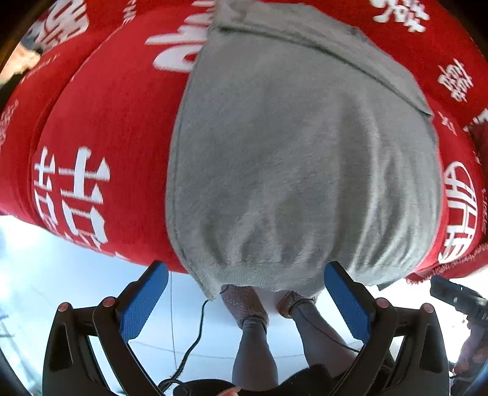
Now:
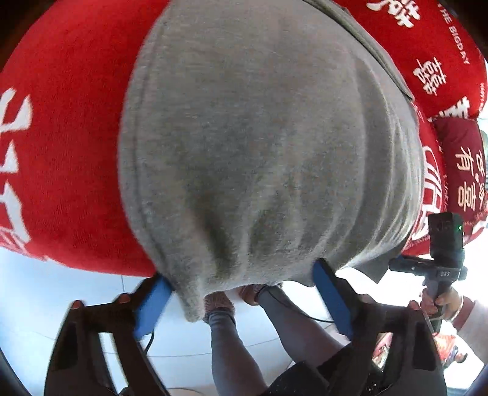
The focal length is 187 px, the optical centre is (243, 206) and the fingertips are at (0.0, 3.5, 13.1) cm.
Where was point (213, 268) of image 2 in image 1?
[216, 268]
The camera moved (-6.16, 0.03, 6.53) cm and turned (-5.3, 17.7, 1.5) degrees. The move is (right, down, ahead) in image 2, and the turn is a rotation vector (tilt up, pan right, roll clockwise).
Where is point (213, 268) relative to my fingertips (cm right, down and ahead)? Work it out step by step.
Match in image 1: (216, 268)
Lens distortion: small
With the camera's turn undone = (216, 268) rotated by (5.3, -17.7, -1.5) degrees = (155, 256)
Shift in x = 155 - 213 = -58 px
Pixels from centre = 155 - 243 = -88 px
Depth = (focal length × move right - pixels from centre × move ahead) / shift = (187 × (-6.16) - (-88) × 6.53) / (-58) = (-1151.92 - (-574.64)) / (-58) = -577.28 / (-58) = 10.0 cm
Right of the camera ≈ -1.7 cm
Down from the camera ≈ 3.4 cm
Offset = (right, down, depth) - fingertips = (-1.7, 3.4, 10.0) - (0.0, 3.5, 13.1) = (-1.7, -0.1, -3.1) cm
Between the fingers? maybe
